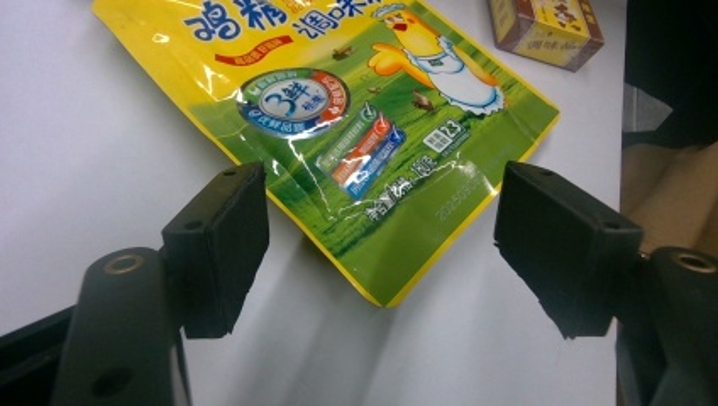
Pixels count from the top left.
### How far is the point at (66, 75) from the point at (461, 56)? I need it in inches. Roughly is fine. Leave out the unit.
7

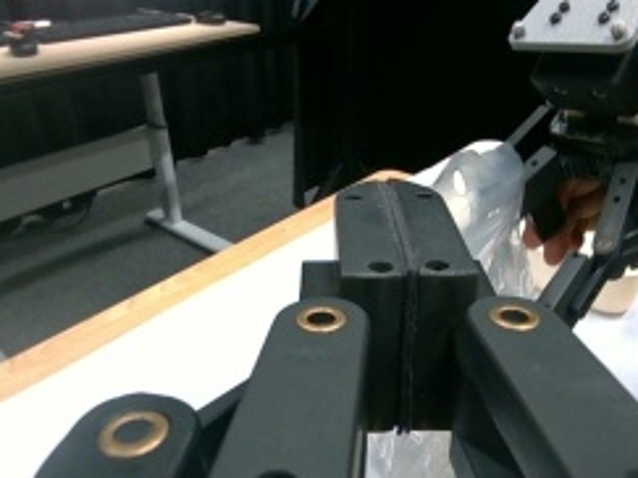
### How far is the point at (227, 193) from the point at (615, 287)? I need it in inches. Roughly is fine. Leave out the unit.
82

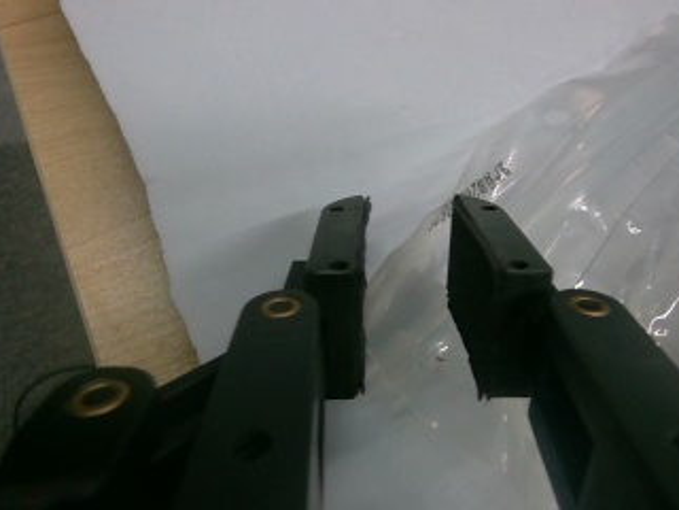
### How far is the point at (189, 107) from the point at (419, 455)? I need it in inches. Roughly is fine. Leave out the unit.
4

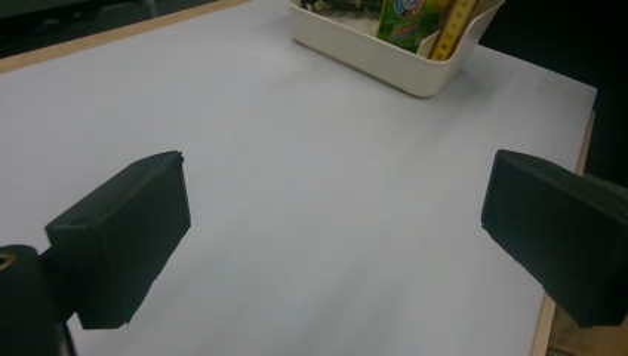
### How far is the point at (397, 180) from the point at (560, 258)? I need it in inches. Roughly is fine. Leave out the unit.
8

